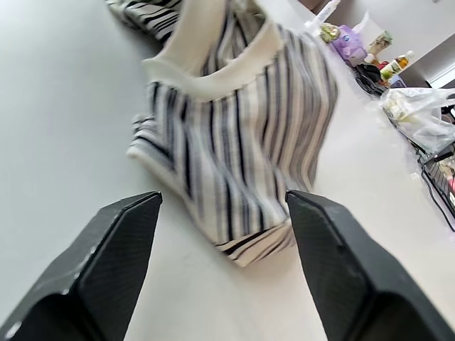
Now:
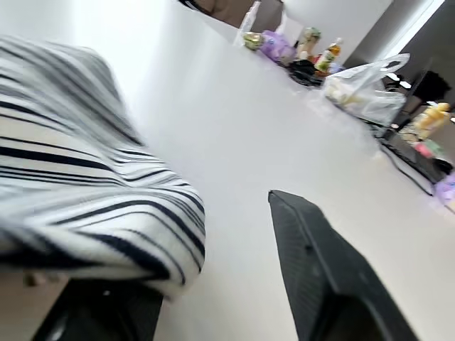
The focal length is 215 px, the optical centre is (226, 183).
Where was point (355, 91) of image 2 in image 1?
[413, 112]
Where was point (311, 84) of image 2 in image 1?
[372, 92]
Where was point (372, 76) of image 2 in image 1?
[434, 102]
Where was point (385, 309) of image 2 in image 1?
on the gripper
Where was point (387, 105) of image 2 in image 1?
[439, 134]
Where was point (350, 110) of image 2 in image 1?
[403, 129]
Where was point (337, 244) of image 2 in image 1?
on the gripper
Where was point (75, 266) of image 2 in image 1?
on the gripper
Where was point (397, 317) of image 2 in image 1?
on the gripper
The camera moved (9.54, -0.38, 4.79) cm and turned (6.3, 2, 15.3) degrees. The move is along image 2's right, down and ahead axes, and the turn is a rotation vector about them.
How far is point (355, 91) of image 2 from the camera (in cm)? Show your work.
Match in image 1: (413, 112)
Lens distortion: small
Corrected for the turn = (413, 112) rotated by (-6.3, -2, -15.3) degrees = (373, 96)
Disparity in x = 373 - 355 = 18 px
Pixels from centre = 373 - 226 = 147 px
Depth = (focal length * move right - pixels from centre * move ahead) / disparity = (215 * 9.54 - 147 * 4.79) / 18 = (2051.1 - 704.13) / 18 = 1346.97 / 18 = 74.8 cm
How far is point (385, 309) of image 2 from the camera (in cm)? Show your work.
Match in image 1: it moves with the camera, so can't triangulate
Estimated depth ≈ 4.3 cm
